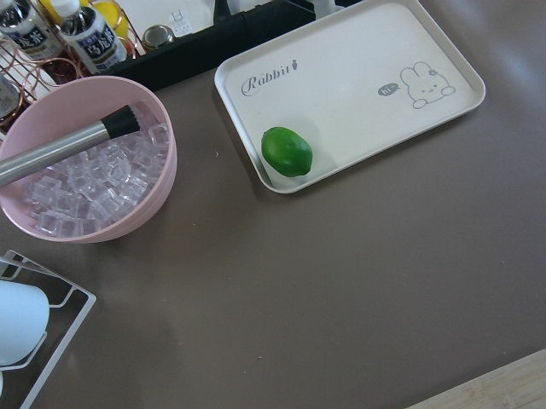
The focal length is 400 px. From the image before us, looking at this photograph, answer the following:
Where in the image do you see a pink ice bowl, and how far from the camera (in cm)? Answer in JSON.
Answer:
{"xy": [84, 170], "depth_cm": 45.2}

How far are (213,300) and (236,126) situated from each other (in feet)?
0.729

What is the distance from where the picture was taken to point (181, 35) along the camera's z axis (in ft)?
2.135

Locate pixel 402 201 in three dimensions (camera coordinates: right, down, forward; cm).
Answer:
(15.2, -0.6, 46.7)

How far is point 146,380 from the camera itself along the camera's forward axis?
0.431 meters

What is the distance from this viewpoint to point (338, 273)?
44.7 cm

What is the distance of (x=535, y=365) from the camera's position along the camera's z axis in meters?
0.380

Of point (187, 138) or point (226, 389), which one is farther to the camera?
point (187, 138)

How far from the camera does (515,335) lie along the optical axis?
402 mm

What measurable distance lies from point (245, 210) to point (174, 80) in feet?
0.744

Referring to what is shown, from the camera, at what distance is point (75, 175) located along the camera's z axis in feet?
1.478

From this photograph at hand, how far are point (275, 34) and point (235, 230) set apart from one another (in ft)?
0.969

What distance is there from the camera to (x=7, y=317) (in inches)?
13.67

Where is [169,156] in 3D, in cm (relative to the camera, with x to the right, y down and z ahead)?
(-10.9, -5.3, 41.4)

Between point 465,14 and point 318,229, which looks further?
point 465,14

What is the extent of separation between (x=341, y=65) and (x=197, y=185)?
0.839ft

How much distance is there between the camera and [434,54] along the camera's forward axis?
20.93 inches

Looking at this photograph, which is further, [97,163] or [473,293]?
[97,163]
